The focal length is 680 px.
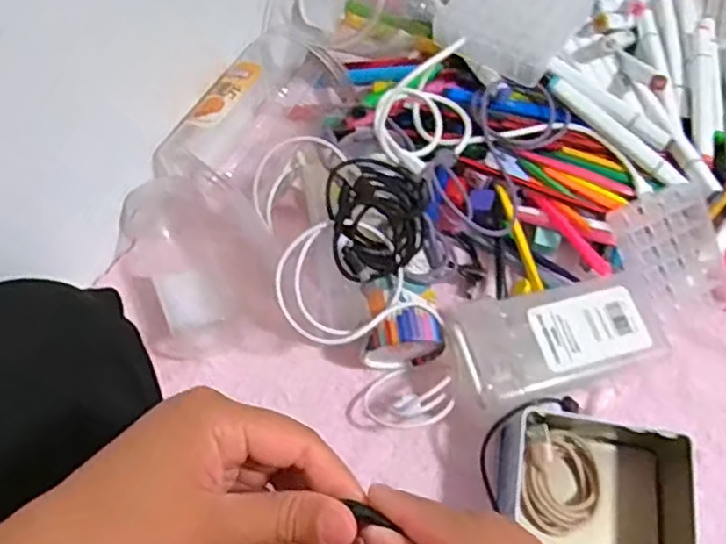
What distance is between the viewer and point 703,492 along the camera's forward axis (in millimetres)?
504

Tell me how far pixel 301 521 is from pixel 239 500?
0.03m

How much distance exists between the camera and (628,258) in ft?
1.79

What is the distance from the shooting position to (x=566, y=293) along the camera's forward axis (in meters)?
0.52

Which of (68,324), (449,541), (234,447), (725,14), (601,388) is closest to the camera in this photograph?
(449,541)

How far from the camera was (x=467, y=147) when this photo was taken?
0.58m

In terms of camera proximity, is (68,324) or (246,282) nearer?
(68,324)

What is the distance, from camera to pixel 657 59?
65.3 centimetres

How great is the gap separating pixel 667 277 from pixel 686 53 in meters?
0.24

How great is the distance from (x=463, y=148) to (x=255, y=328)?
22.9 cm

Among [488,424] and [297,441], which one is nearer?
[297,441]

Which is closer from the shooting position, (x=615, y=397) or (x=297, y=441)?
(x=297, y=441)

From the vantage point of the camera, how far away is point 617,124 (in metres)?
0.58

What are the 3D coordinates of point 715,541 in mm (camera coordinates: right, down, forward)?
(252, 194, 490)

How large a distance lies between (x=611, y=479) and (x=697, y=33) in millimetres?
432

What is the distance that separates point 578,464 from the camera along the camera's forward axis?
19.41 inches

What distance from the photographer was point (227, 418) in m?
0.26

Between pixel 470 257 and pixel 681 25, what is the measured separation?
13.15 inches

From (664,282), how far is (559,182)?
0.398 feet

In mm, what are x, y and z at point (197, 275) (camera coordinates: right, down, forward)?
(-138, 3, 567)

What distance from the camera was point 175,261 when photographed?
57.1 centimetres

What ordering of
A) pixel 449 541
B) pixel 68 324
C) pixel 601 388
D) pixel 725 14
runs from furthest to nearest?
pixel 725 14
pixel 601 388
pixel 68 324
pixel 449 541

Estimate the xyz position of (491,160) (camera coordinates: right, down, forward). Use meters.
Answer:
(0.110, -0.096, 0.585)
